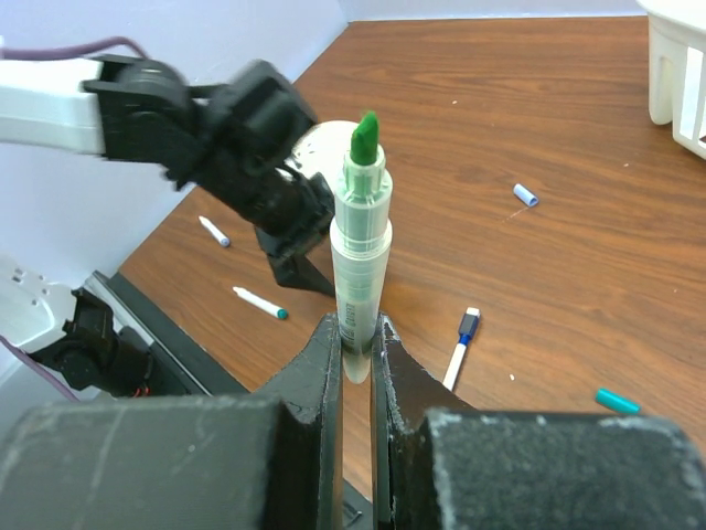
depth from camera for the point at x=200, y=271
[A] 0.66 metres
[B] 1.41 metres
A
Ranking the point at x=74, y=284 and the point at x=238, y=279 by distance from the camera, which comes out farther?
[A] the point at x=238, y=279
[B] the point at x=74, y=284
B
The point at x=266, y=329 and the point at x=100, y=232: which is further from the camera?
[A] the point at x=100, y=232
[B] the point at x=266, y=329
A
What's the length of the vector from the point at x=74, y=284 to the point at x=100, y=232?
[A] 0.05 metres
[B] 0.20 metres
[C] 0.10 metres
C
